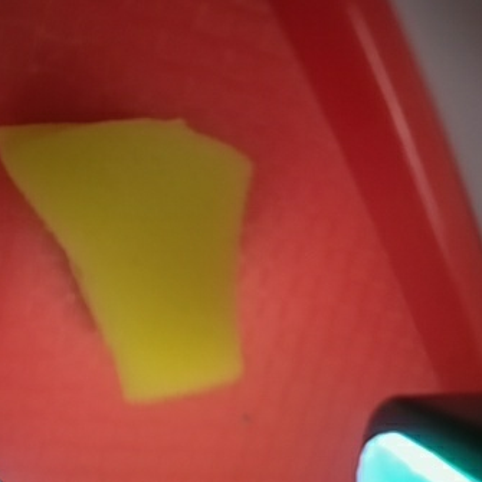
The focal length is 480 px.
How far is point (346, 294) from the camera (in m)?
0.144
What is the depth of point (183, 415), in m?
0.140
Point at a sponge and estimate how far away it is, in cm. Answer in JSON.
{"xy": [140, 252], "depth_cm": 12.2}
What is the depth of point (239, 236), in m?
0.129
